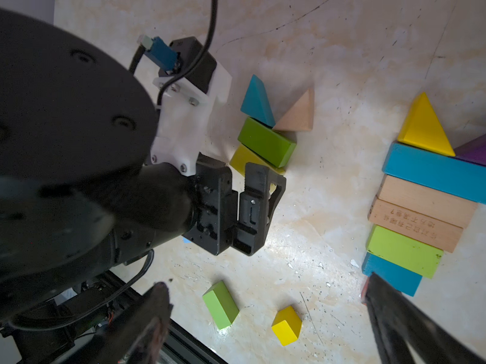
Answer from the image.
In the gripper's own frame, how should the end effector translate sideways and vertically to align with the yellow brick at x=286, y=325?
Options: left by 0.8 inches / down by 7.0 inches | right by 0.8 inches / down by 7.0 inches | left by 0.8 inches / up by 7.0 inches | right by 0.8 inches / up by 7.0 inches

right by 0.8 inches / down by 7.0 inches

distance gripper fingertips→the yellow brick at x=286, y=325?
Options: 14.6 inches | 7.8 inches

7.8 inches

